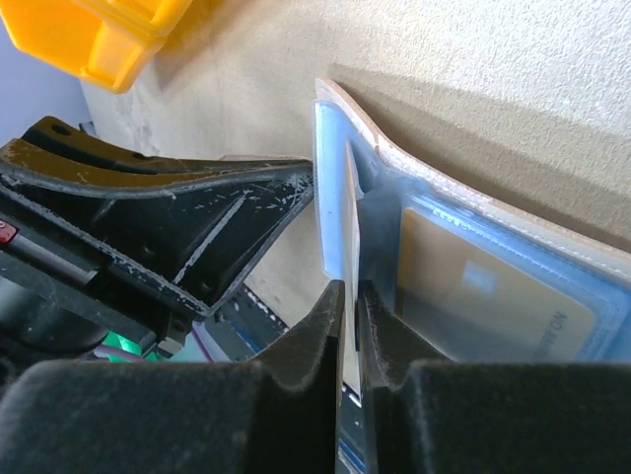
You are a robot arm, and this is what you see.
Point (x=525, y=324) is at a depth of 13.4 centimetres.
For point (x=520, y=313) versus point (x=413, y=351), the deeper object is point (x=520, y=313).
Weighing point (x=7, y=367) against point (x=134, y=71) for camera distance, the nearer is point (x=7, y=367).
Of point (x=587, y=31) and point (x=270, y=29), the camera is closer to point (x=587, y=31).
